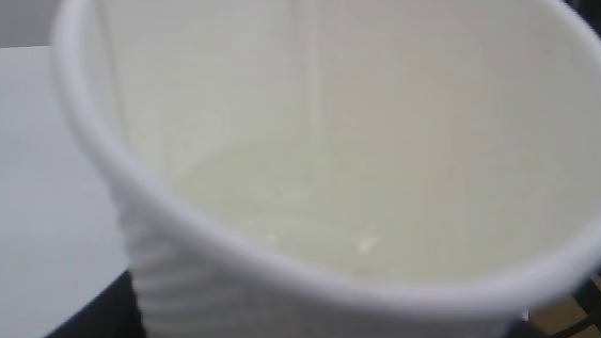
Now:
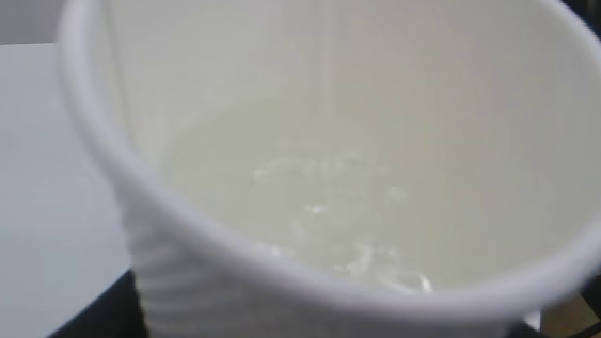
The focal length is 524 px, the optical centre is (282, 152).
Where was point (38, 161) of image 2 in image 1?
[25, 164]
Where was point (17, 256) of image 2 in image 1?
[4, 260]
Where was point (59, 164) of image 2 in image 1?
[46, 167]
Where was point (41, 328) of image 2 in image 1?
[28, 333]
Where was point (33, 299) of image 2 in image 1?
[20, 303]
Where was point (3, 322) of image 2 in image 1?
out of view
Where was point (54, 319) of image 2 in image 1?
[42, 323]
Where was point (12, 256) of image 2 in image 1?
out of view
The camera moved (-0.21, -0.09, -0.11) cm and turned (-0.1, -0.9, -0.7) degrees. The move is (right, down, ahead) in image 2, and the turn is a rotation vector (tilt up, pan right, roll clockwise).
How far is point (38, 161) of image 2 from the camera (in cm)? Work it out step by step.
Match in image 1: (25, 164)
Lens distortion: small
With the camera's turn undone = (25, 164) rotated by (0.1, 0.9, 0.7) degrees = (35, 160)
Parallax in x = 35 − 38 = -3 px, too small to triangulate
Depth by eye ≈ 40.9 cm
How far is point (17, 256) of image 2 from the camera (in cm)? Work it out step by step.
Match in image 1: (4, 260)
Lens distortion: small
With the camera's turn undone = (4, 260) rotated by (0.1, 0.9, 0.7) degrees = (13, 255)
Parallax in x = 13 − 17 = -4 px, too small to triangulate
Depth by eye ≈ 33.2 cm
